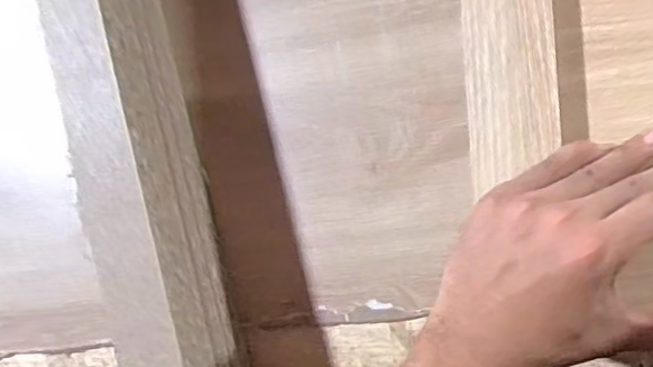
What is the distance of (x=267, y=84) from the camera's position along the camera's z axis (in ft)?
2.120

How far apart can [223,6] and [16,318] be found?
355mm

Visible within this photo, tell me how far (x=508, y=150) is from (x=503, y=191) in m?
0.040

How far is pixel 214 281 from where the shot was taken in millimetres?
625

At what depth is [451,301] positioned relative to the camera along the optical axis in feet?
1.242

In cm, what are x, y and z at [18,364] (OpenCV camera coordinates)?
(-29.3, 18.1, 74.8)

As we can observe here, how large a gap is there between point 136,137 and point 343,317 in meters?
0.221

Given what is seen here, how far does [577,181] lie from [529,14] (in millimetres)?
111

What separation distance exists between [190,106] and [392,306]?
0.264m

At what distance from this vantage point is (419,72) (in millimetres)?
598

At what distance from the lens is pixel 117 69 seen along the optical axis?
60.3 centimetres

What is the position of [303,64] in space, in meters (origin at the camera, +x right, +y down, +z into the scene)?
(-0.015, -0.103, 0.630)

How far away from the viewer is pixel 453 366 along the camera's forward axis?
353mm

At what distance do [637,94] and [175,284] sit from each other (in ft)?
1.253

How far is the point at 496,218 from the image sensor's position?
0.372 meters

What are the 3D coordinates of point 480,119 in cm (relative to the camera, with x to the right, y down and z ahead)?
(9.6, -3.9, 41.5)

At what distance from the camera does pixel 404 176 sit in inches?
23.42

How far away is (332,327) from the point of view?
60.4 centimetres
